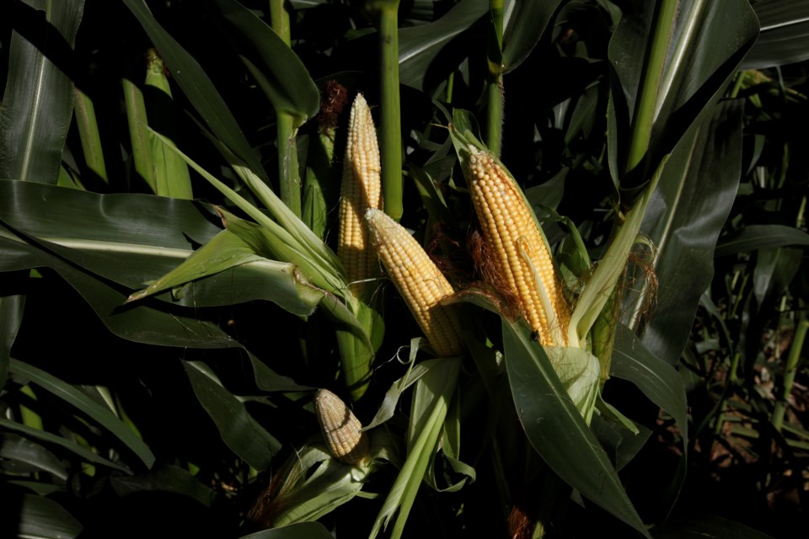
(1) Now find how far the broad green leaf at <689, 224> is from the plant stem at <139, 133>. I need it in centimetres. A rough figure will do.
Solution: 55
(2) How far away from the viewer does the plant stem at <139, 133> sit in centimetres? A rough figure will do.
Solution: 75
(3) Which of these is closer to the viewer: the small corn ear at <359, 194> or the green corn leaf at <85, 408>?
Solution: small corn ear
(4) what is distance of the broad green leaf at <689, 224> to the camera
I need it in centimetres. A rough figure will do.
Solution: 74
